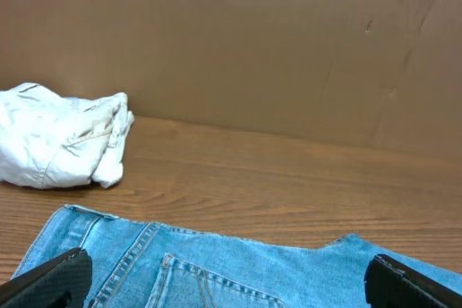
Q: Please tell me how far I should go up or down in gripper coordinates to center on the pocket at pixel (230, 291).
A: Down 15.1cm
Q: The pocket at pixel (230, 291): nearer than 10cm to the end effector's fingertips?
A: Nope
